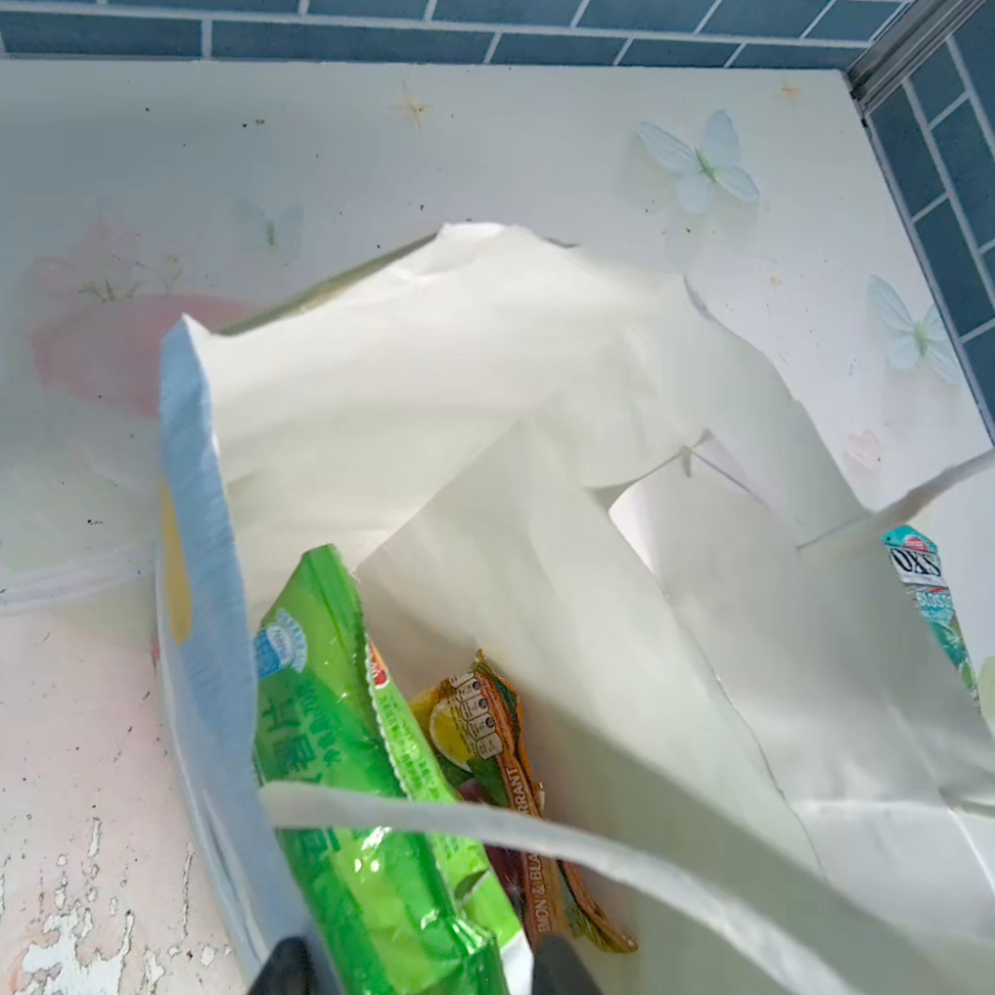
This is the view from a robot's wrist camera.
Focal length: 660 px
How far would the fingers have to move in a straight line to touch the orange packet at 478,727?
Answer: 22.9 cm.
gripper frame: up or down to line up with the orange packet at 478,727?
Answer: Down.
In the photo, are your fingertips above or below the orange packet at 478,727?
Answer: Below.
